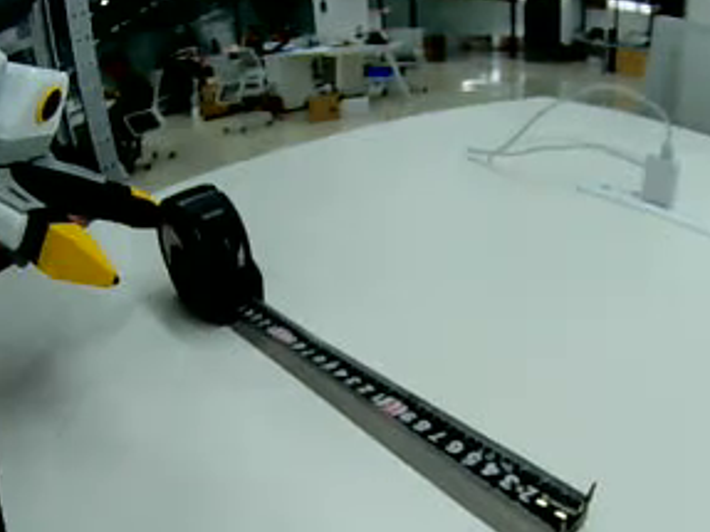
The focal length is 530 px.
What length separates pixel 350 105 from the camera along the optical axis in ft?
13.991

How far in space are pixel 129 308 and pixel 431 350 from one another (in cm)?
24.5

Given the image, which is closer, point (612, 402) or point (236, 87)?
point (612, 402)

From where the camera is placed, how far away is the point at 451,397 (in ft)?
0.802

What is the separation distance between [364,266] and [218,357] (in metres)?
0.126

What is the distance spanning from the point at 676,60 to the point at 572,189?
0.827 meters

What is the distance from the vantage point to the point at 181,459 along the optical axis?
0.747ft

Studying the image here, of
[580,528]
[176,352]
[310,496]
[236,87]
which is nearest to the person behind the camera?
[580,528]

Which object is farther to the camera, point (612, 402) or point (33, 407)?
point (33, 407)

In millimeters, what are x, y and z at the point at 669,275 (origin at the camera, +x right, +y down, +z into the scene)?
(224, -3, 332)

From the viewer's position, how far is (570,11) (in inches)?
201.93

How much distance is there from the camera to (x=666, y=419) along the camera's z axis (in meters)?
0.213

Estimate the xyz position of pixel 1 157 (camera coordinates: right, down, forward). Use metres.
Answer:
(-0.219, -0.082, 0.270)

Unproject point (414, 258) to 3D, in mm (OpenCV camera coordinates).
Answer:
(42, -6, 375)

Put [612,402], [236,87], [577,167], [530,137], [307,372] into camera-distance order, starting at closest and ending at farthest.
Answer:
[612,402], [307,372], [577,167], [530,137], [236,87]

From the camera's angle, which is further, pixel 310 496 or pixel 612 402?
pixel 612 402

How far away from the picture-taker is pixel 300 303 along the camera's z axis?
338 mm

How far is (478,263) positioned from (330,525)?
22.5 cm

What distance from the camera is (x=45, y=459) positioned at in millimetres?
238

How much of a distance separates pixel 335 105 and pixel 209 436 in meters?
4.240

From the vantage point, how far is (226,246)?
33.4 cm

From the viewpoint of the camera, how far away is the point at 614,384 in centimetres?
23.9

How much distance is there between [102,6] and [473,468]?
19.943ft
